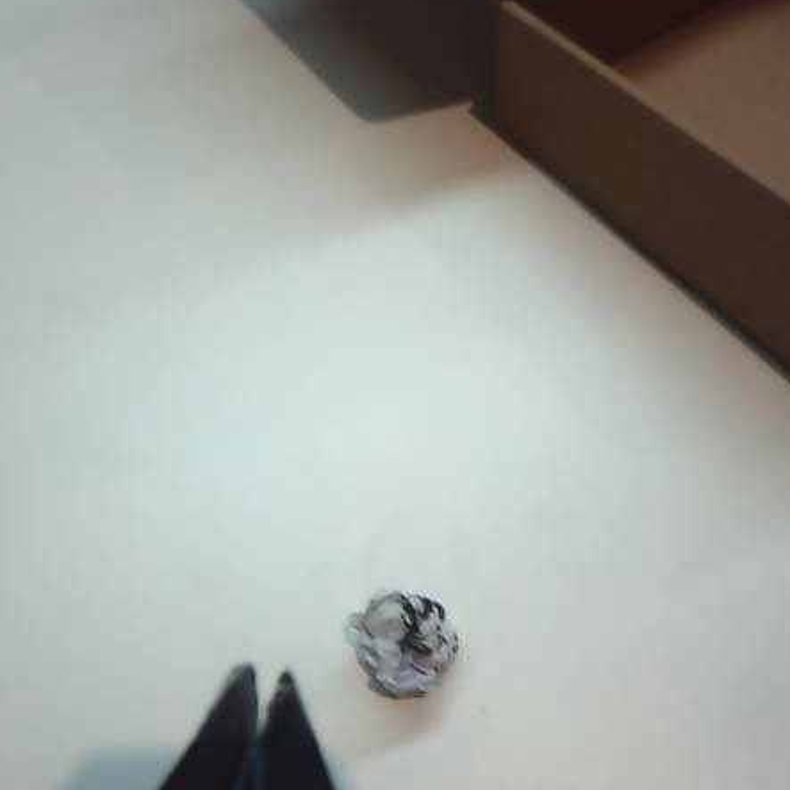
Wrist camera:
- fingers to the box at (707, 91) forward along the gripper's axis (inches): 12.5
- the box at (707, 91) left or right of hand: right
